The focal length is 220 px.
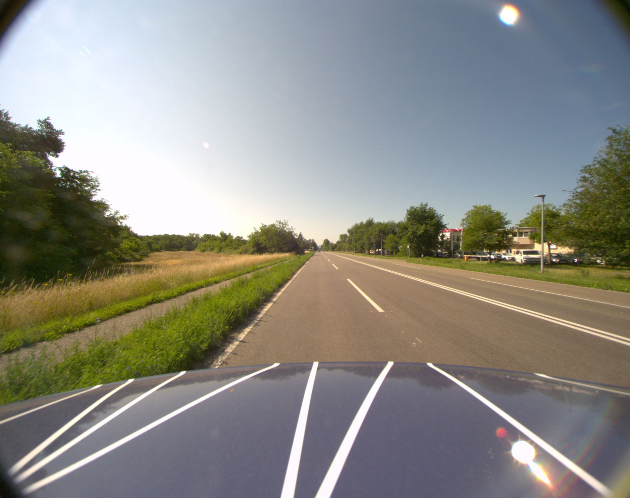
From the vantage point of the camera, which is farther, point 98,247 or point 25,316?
point 98,247

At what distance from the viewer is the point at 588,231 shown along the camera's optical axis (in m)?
16.1

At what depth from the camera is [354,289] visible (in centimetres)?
920

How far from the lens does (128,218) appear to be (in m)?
33.0

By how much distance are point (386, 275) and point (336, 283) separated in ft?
12.4

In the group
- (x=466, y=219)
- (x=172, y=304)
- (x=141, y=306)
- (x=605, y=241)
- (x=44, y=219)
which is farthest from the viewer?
(x=466, y=219)

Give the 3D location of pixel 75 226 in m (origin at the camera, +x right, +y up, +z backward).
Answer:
(-21.47, 2.17, -19.72)

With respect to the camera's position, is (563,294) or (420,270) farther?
(420,270)

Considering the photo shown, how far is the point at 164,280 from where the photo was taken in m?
9.93

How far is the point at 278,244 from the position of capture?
214ft

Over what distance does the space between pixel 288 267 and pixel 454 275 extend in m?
11.3

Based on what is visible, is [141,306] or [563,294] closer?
[141,306]

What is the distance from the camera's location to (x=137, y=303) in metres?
6.83

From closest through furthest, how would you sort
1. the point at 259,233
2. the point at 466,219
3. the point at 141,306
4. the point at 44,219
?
the point at 141,306 → the point at 44,219 → the point at 466,219 → the point at 259,233

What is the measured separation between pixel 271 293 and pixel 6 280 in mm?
16219

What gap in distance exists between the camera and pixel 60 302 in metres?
5.69

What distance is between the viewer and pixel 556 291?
338 inches

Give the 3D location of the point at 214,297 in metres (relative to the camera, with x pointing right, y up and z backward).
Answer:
(-3.44, -1.54, -7.53)

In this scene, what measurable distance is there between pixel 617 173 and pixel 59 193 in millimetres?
41811

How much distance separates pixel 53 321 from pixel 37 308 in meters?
0.46

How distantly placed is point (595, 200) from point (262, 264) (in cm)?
2638

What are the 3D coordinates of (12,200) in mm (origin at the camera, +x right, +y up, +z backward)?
(-22069, 3709, -16073)

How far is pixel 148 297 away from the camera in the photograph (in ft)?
27.4
